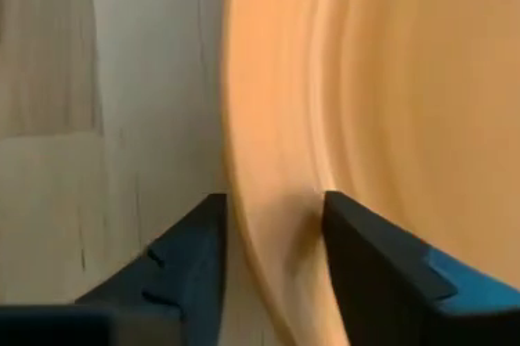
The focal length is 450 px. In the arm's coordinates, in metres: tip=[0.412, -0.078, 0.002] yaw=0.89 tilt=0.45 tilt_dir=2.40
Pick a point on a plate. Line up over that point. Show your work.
Plate: at (448, 42)
Going straight down, the gripper lands at: (276, 210)
Error right in the picture ≈ 0.045 m
Error up in the picture ≈ 0.043 m
Picture right, in the arm's axes = (cos(yaw), sin(yaw)) = (cos(0.89), sin(0.89)) = (0.629, 0.777)
Picture up, in the arm's axes = (-sin(yaw), cos(yaw)) = (-0.777, 0.629)
Move = error right · picture right + error up · picture up = 0.045 · (0.629, 0.777) + 0.043 · (-0.777, 0.629) = (-0.005, 0.062) m
New position = tip + move = (0.412, -0.078) + (-0.005, 0.062) = (0.407, -0.016) m
Length of the move = √((-0.005)² + 0.062²) = 0.062 m
Lined up before the move (within 0.02 m)? 0.062 ≥ 0.02, so no
